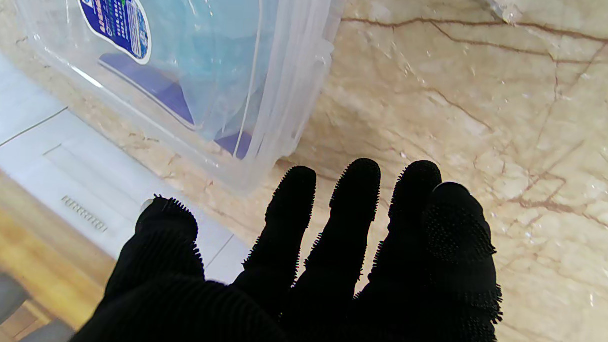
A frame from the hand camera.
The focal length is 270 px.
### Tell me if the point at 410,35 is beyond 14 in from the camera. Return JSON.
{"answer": false}

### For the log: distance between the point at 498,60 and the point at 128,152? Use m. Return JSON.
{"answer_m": 0.48}

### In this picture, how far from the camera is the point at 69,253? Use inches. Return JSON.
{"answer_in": 13}

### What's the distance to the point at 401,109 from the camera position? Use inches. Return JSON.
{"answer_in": 7}

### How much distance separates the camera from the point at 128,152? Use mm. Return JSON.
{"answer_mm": 428}

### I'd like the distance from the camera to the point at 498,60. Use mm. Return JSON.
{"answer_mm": 139}

